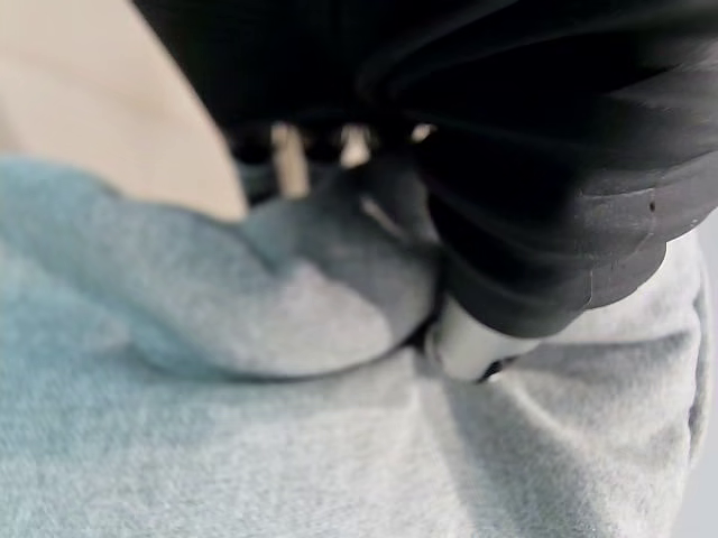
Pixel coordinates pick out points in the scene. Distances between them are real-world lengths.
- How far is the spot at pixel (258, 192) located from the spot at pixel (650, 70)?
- around 10 cm
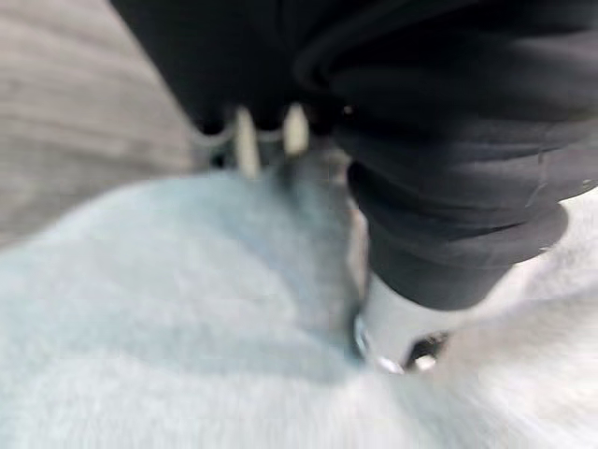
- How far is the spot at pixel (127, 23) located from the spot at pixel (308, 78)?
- around 5 cm
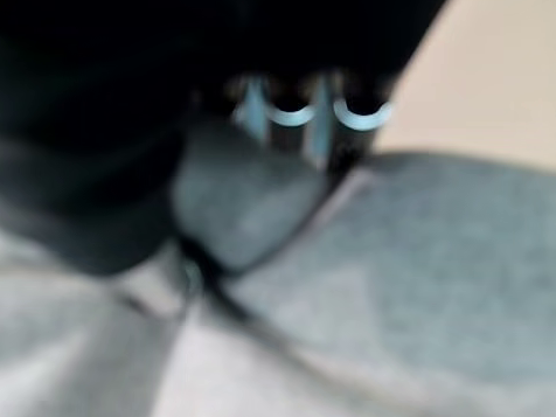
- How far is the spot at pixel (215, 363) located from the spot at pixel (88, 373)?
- around 3 cm
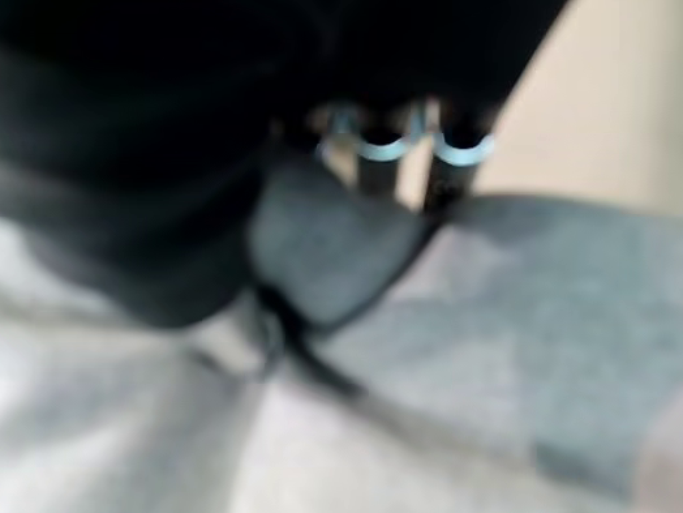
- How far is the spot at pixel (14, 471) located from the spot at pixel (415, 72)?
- around 12 cm
